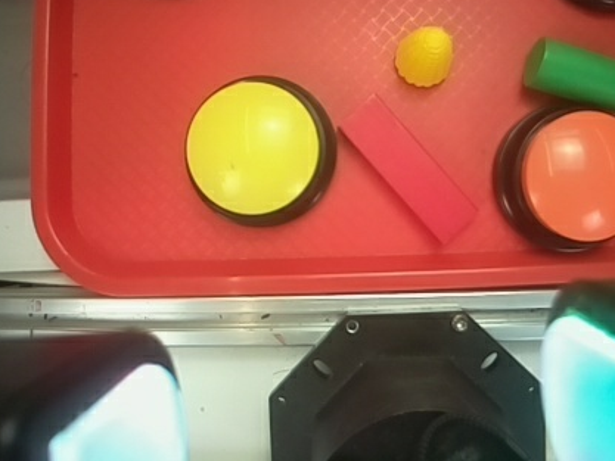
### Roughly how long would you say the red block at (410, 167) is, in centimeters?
about 9 centimeters

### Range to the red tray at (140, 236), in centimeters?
about 29 centimeters

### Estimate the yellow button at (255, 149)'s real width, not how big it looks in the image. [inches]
about 3 inches

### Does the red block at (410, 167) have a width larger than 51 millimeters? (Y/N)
N

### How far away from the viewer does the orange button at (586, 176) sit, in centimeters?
about 26 centimeters

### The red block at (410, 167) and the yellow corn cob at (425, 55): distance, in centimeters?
about 6 centimeters

